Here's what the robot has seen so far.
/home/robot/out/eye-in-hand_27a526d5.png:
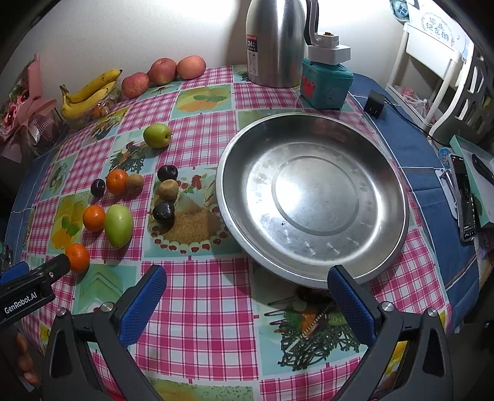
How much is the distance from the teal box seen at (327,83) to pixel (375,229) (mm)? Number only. 238
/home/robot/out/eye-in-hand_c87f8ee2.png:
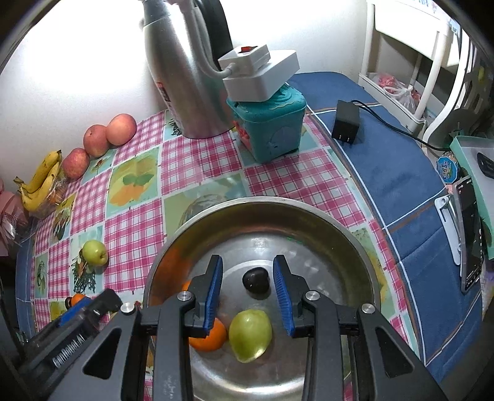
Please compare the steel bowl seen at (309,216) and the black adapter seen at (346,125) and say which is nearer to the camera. steel bowl
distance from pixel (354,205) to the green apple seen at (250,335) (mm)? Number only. 182
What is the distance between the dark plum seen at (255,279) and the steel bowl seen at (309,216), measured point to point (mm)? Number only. 79
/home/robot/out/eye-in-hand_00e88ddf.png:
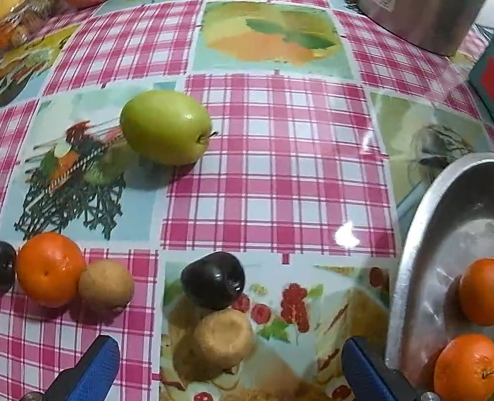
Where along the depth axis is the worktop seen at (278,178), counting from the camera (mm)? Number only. 153
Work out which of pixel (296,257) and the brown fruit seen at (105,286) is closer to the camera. brown fruit seen at (105,286)
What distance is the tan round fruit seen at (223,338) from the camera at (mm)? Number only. 100
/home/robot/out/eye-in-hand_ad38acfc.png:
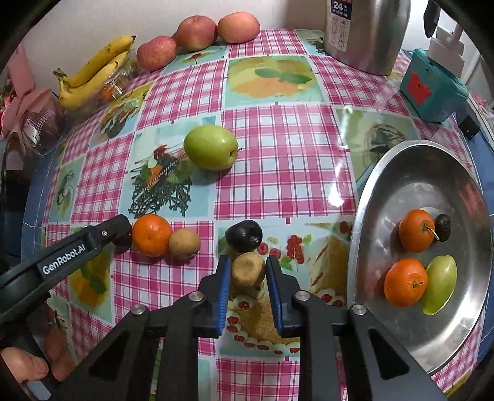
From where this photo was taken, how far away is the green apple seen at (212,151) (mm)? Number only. 140
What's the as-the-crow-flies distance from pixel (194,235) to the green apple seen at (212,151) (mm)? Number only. 66
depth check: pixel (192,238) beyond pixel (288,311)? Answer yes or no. Yes
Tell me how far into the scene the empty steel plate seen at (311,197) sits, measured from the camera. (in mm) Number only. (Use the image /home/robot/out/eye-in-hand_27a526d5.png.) 212
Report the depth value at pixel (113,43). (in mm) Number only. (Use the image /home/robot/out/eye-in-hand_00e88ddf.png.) 206
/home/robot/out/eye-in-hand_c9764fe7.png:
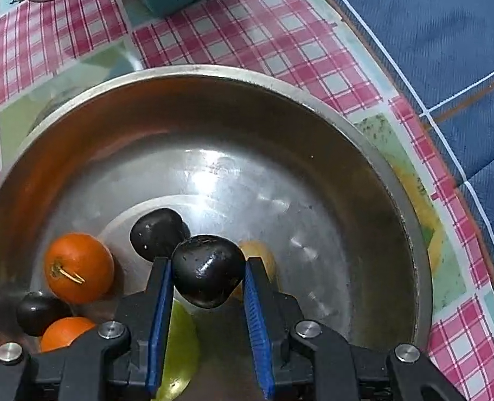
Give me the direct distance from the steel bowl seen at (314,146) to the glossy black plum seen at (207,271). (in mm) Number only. 78
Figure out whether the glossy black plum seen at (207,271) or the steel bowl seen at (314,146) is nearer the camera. glossy black plum
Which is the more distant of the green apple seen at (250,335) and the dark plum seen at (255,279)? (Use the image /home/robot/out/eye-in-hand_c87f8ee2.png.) dark plum
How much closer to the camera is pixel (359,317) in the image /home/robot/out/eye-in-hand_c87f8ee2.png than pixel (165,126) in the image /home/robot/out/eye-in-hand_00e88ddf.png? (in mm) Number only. 68
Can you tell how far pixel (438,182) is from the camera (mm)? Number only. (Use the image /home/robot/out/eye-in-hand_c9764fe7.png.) 165
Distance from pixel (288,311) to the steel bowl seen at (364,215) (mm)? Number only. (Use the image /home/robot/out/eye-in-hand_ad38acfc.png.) 82
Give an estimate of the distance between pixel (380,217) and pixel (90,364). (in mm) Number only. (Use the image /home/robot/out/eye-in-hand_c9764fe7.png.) 124
